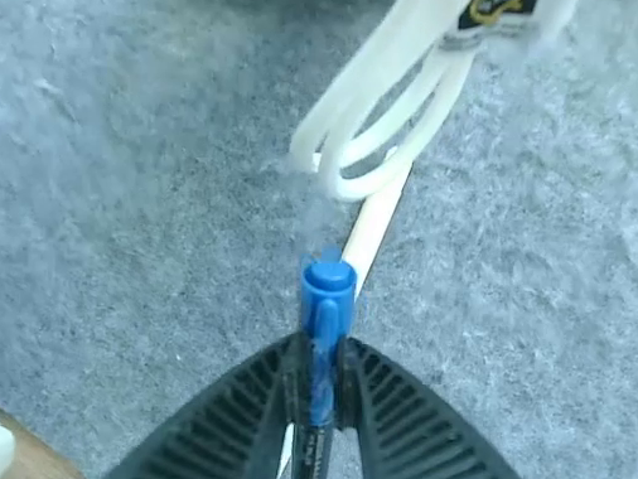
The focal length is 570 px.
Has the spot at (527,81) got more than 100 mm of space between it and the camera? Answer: Yes.
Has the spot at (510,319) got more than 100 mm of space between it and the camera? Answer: Yes.
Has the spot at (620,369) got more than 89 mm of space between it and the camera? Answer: Yes.
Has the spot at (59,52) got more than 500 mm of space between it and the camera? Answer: No.
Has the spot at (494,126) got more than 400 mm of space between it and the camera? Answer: No.
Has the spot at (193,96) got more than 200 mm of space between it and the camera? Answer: Yes.
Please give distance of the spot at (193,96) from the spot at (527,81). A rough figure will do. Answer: 140 mm.
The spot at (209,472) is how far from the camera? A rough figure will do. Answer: 88 mm.
